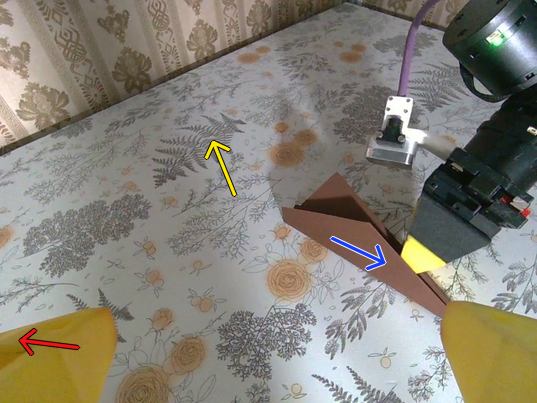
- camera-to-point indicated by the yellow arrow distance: 43.6 cm
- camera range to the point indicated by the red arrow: 7.4 cm
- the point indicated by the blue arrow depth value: 28.2 cm
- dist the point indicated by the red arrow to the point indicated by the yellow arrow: 38.0 cm
